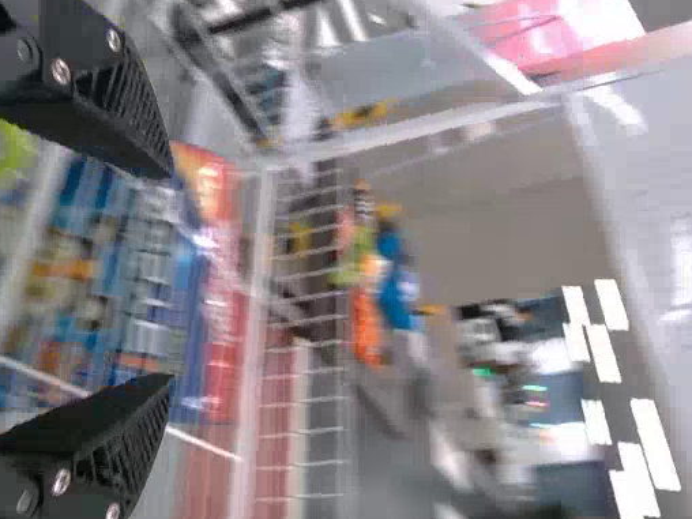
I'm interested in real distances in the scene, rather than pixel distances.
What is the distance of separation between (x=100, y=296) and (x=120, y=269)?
29 millimetres

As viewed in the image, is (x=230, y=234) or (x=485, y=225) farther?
(x=485, y=225)

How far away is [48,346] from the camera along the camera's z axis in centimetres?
44.1

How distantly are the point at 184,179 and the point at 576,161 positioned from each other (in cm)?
174.2

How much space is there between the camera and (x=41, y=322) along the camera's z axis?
1.475ft

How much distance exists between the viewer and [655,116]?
1.612 ft

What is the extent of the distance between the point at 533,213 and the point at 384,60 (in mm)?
1042

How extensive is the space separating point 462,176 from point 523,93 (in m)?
1.508

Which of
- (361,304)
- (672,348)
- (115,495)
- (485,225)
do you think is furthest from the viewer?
(485,225)

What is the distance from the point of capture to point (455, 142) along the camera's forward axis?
201.8 centimetres

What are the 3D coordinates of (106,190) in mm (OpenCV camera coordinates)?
(-219, -64, 504)

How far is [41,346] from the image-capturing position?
17.36 inches

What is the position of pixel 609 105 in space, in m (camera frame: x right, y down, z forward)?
(0.259, -0.152, 0.516)

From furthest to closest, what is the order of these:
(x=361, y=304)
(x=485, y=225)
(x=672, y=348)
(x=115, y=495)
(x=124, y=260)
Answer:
(x=485, y=225) > (x=361, y=304) > (x=124, y=260) > (x=672, y=348) > (x=115, y=495)

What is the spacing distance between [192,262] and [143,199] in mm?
74

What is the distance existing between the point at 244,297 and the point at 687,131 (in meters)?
0.447

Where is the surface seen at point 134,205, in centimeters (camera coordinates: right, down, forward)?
(-19.4, -5.0, 50.1)

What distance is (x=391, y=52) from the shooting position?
253.6 centimetres

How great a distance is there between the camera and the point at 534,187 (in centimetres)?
199.7

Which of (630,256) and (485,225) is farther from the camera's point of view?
(485,225)

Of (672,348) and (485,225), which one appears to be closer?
(672,348)

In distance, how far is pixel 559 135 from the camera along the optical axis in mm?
1886

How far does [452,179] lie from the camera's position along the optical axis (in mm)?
2039
